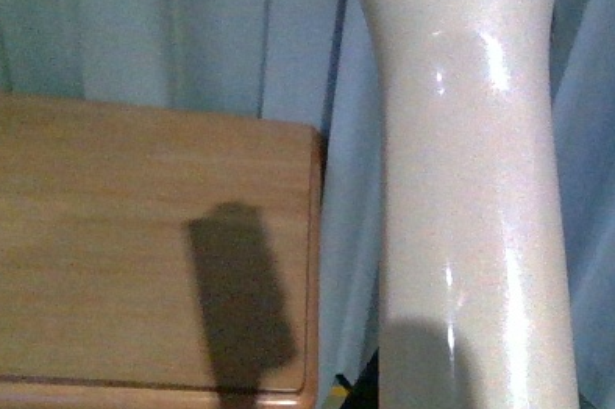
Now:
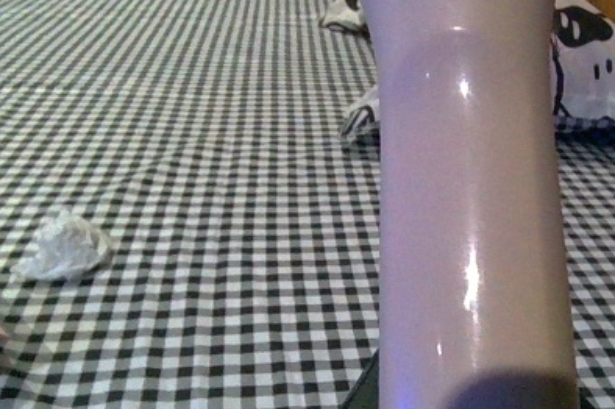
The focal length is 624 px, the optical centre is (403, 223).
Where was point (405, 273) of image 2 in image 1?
moved
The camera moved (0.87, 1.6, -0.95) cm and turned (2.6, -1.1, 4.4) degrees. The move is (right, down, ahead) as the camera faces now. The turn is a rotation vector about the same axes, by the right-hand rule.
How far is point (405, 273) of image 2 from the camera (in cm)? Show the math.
Match in image 1: it moved, so can't triangulate
Depth ≈ 7.5 cm
